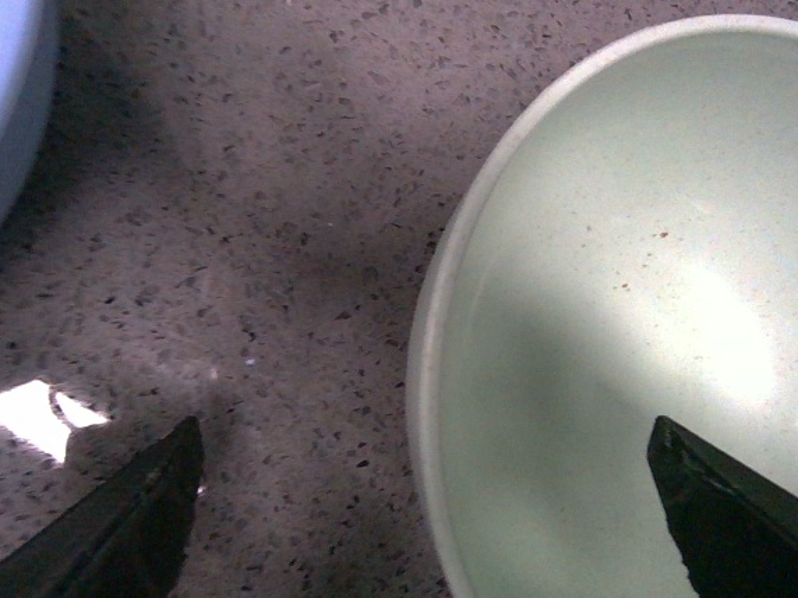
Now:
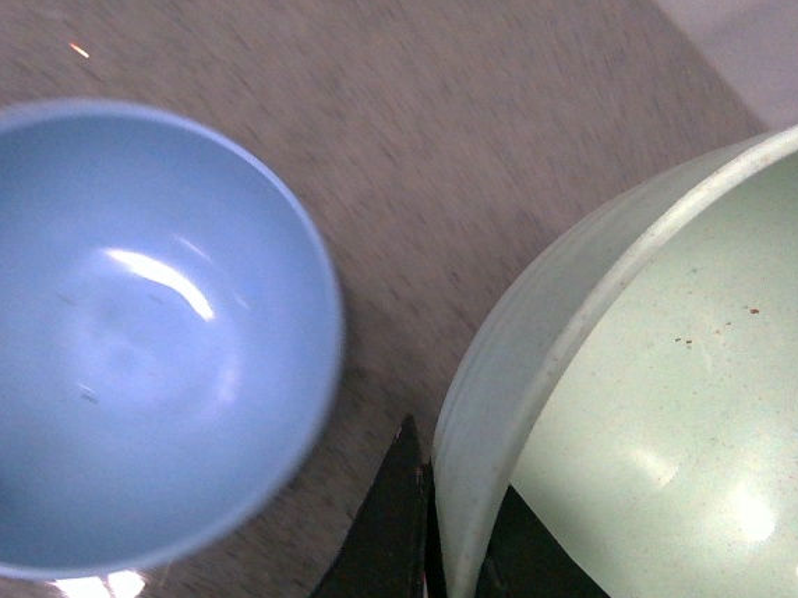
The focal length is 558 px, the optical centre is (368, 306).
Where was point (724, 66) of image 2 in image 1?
out of view
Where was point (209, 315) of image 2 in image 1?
out of view
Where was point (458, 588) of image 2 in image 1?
on the gripper
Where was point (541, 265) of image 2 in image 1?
moved
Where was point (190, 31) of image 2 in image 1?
out of view
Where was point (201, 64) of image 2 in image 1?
out of view
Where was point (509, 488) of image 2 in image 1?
on the gripper
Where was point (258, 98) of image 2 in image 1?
out of view
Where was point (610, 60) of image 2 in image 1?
out of view
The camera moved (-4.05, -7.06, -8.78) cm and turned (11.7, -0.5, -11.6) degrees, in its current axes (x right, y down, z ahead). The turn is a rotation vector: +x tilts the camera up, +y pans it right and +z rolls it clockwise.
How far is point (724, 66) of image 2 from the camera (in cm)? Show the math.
Same point in image 1: out of view, so can't triangulate
Depth ≈ 32.3 cm
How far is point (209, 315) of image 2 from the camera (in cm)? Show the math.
Same point in image 1: out of view, so can't triangulate
Depth ≈ 19.8 cm
